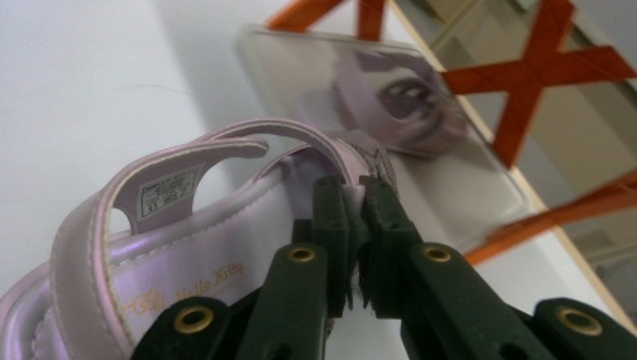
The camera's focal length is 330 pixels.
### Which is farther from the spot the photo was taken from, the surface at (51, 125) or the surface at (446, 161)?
The surface at (446, 161), it's more distant.

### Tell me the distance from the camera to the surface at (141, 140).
About 18.4 cm from the camera.

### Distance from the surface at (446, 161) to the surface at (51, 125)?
It comes to 30.2 cm.

